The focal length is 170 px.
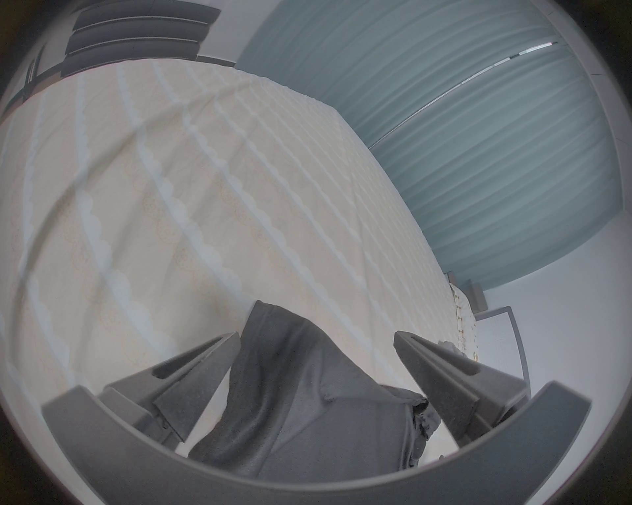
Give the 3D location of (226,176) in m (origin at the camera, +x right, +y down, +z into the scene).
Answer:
(-0.106, -0.091, 0.179)

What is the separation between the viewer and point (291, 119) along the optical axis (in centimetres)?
36.6

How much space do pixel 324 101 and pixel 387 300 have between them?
4.810 ft

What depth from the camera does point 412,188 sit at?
114.1 cm

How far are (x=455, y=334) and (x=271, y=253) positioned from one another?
1.119m

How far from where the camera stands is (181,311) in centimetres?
10.6

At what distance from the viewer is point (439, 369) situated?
51mm

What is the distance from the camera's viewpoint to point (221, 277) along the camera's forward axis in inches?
5.45

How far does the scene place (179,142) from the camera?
146 mm

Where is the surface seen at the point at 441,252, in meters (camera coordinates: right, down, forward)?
(1.098, 0.004, 1.281)

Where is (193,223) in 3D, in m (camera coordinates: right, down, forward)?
(-0.114, -0.027, 0.136)

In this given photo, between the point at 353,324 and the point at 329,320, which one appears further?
the point at 353,324

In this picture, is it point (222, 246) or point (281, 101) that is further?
point (281, 101)

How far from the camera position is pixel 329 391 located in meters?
0.147

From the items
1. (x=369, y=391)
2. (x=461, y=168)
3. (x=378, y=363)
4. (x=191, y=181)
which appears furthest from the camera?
(x=461, y=168)

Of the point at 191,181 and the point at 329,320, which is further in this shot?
the point at 329,320

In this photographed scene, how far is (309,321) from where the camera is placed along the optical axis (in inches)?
6.96

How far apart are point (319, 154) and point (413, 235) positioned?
0.586m

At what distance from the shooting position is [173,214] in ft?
0.410

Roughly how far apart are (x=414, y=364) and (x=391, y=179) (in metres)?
1.376

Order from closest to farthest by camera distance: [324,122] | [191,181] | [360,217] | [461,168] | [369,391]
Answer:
[191,181]
[369,391]
[360,217]
[324,122]
[461,168]

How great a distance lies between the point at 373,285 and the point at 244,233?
0.240 metres

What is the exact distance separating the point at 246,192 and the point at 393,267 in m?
0.366
